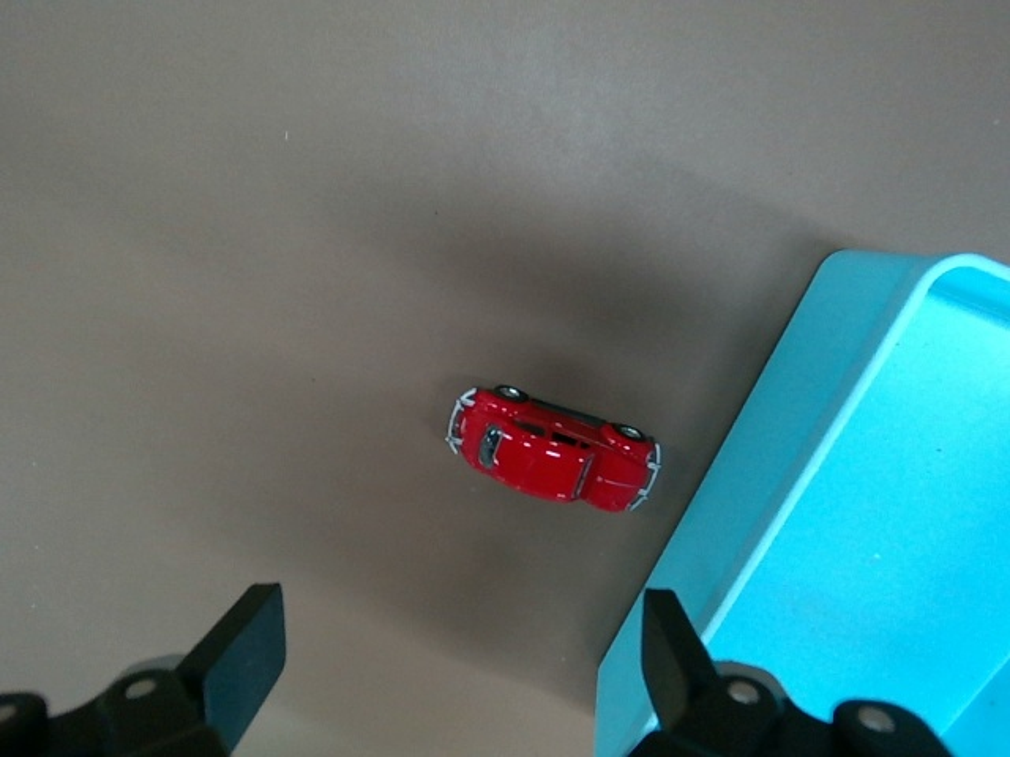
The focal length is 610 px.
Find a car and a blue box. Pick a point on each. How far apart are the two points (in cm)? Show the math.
Car: pixel (556, 453), depth ≈ 30.3 cm
Blue box: pixel (837, 559), depth ≈ 35.3 cm
Gap across the image ≈ 18.1 cm
Depth gap = 35.3 − 30.3 = 5.0 cm
Distance = √(gap across the image² + depth gap²) = √(18.1² + 5.0²) = 18.8 cm
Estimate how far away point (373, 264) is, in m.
0.32
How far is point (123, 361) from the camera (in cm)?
34.6
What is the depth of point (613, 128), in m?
0.29
